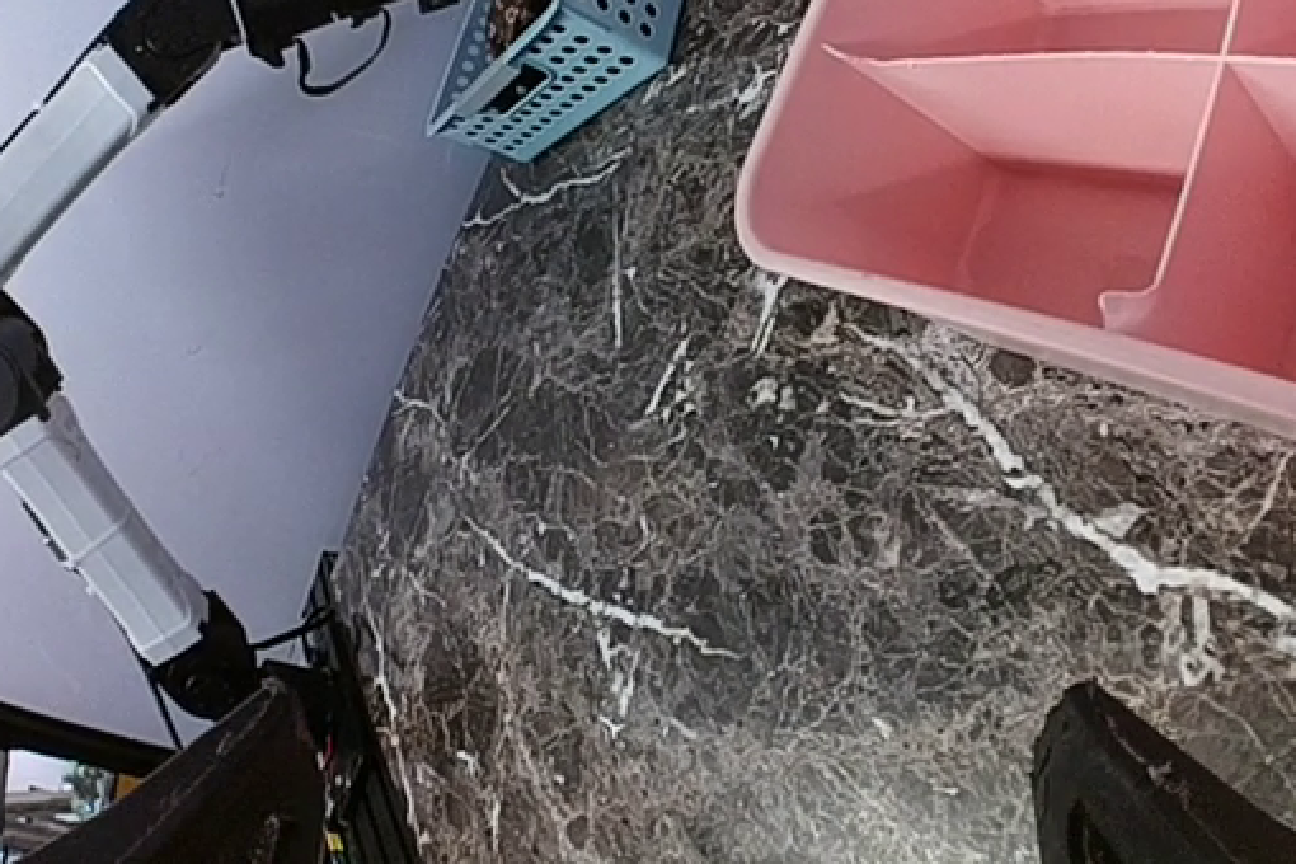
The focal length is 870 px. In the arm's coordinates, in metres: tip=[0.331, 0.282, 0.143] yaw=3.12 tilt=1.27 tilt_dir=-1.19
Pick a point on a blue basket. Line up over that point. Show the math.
Blue basket: pixel (606, 36)
Spot straight below the gripper: (1146, 746)
Gap right in the picture ~ -0.176 m
Gap up in the picture ~ 0.390 m
Picture right, in the arm's axes = (cos(yaw), sin(yaw)) = (cos(3.12), sin(3.12)) = (-1.000, 0.022)
Picture up, in the arm's axes = (-sin(yaw), cos(yaw)) = (-0.022, -1.000)
Move = gap right * picture right + gap up * picture up = -0.176 * (-1.000, 0.022) + 0.390 * (-0.022, -1.000) = (0.167, -0.394) m
Target = tip + move = (0.331, 0.282) + (0.167, -0.394) = (0.498, -0.112) m
Length of the move = sqrt(0.167**2 + (-0.394)**2) = 0.428 m
Lined up already (within 0.02 m)? 0.428 >= 0.02, so no
